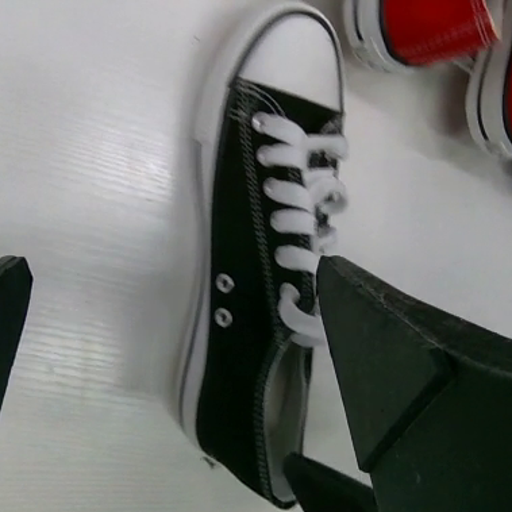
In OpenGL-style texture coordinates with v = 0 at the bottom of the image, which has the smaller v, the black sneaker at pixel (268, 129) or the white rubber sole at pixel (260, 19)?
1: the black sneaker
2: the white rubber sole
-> 1
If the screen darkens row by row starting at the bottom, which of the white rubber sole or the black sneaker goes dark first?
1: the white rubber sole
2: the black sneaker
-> 2
